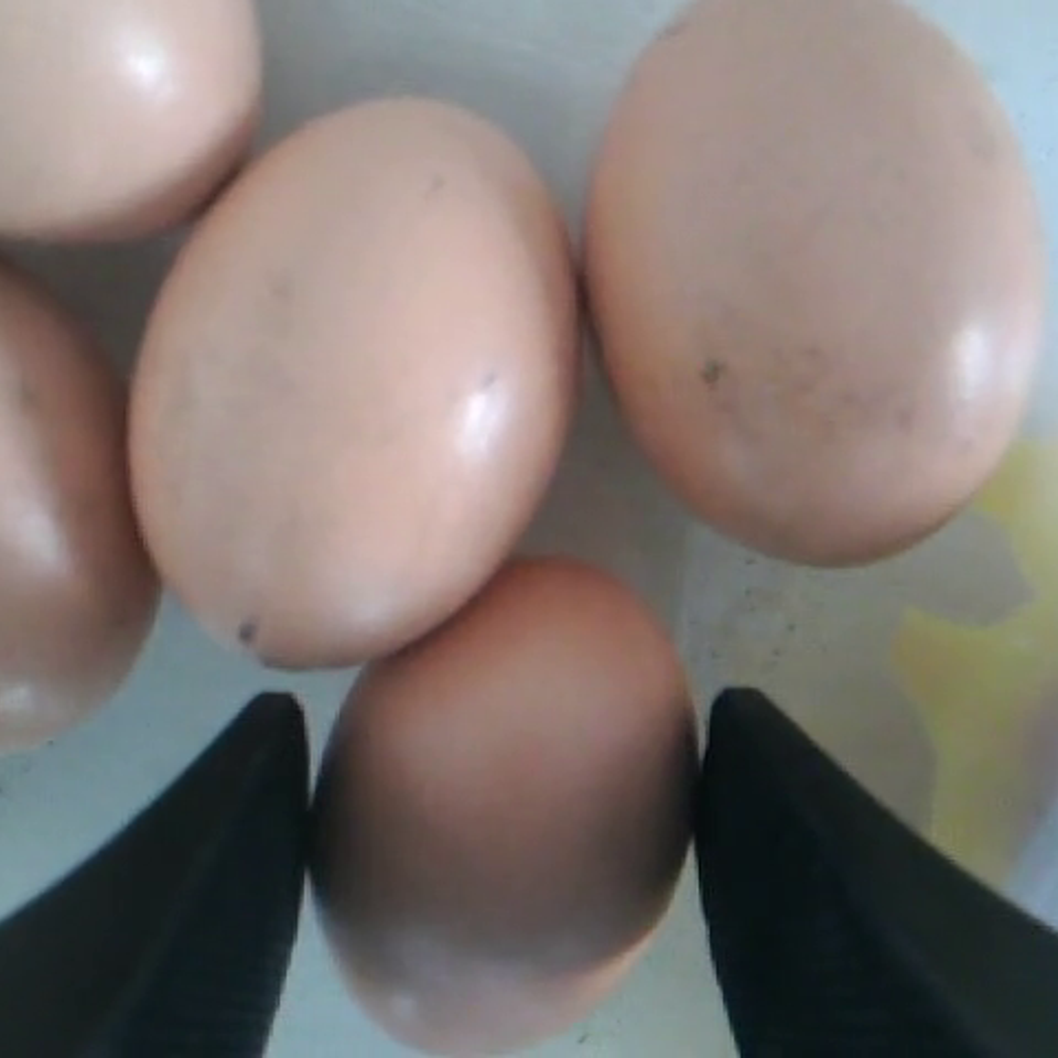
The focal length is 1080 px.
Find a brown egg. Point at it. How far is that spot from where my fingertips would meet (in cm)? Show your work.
Where the fingertips would meet: at (512, 771), depth ≈ 12.0 cm
Brown egg: at (816, 270), depth ≈ 9.1 cm
Forward = object depth - fingertip depth = 9.1 - 12.0 = -2.9 cm
Right of the fingertips ≈ 2.6 cm
Down from the fingertips ≈ -5.0 cm
Distance = sqrt(forward^2 + right^2 + down^2) = sqrt((-2.9)^2 + 2.6^2 + (-5.0)^2) = 6.3 cm
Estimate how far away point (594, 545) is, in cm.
14.3
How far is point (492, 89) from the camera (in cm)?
12.7
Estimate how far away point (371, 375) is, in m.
0.092
